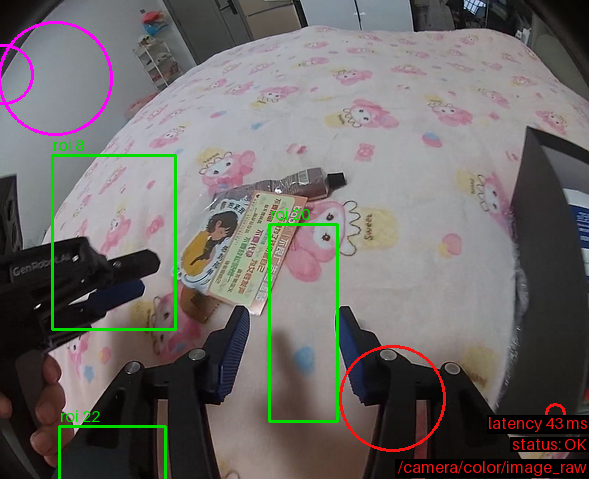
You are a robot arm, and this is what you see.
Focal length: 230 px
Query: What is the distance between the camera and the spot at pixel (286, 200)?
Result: Estimated at 207 mm.
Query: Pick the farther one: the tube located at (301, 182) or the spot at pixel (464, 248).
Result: The tube located at (301, 182) is the more distant one.
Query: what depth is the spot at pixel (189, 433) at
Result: Depth: 40 mm.
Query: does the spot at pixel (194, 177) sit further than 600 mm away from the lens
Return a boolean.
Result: false
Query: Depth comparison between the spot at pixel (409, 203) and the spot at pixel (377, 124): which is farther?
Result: Looks like the spot at pixel (377, 124).
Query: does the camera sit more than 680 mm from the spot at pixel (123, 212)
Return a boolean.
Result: false
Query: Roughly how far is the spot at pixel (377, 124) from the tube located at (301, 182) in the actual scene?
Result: Approximately 144 mm.
